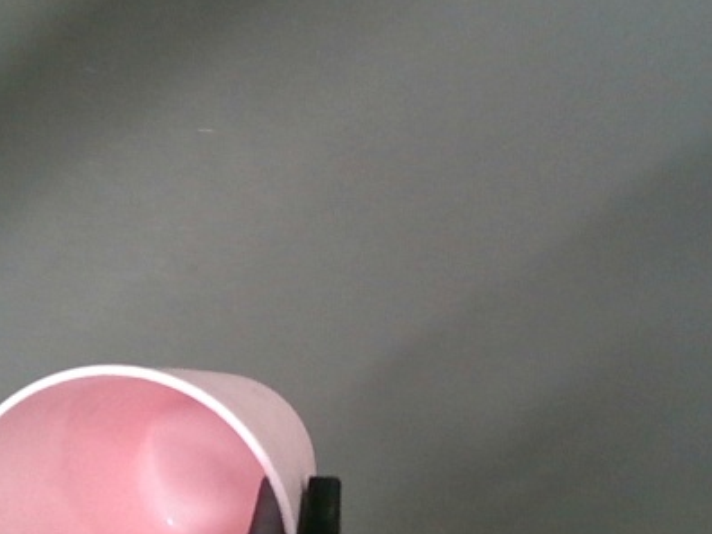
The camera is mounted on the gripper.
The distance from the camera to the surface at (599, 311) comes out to 0.531 metres.
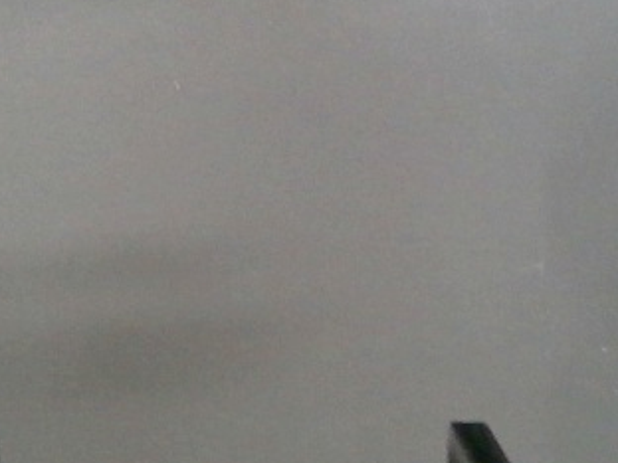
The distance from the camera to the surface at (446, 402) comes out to 0.631 metres.
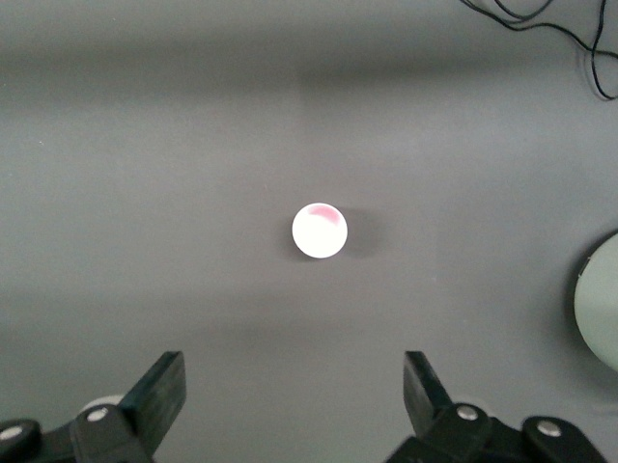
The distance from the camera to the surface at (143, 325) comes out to 0.658 metres.
